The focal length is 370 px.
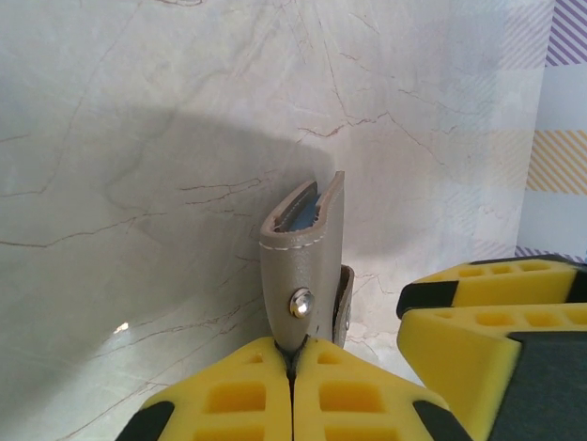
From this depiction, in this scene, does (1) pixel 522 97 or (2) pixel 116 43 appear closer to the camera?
(2) pixel 116 43

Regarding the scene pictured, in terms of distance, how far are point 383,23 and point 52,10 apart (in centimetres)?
14.0

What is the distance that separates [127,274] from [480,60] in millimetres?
293

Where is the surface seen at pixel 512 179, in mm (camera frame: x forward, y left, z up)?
(425, -253, 48)

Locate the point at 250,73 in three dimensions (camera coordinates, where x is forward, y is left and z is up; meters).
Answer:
(0.116, 0.014, 0.046)

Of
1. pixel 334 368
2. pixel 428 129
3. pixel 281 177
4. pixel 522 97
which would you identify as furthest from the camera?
pixel 522 97

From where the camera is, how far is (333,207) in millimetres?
115

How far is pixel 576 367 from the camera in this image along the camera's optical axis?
0.304ft

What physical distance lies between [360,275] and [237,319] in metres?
0.082

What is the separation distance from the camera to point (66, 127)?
0.080 m

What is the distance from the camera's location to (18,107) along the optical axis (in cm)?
7.3

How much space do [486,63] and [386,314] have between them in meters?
0.216

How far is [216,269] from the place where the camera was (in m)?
0.118

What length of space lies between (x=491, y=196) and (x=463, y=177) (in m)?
0.100

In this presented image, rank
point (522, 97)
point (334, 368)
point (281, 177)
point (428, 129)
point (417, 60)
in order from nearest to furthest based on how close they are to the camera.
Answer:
point (334, 368) < point (281, 177) < point (417, 60) < point (428, 129) < point (522, 97)

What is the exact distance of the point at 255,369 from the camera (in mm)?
73

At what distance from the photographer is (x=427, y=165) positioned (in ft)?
0.767

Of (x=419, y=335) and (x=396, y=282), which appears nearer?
(x=419, y=335)

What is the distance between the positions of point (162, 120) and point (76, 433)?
0.083 m

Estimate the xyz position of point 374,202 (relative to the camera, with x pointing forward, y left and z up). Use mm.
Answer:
(189, -41, 9)

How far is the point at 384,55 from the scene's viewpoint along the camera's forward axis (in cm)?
17.4

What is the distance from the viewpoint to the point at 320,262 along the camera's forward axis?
88mm

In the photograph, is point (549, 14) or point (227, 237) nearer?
point (227, 237)
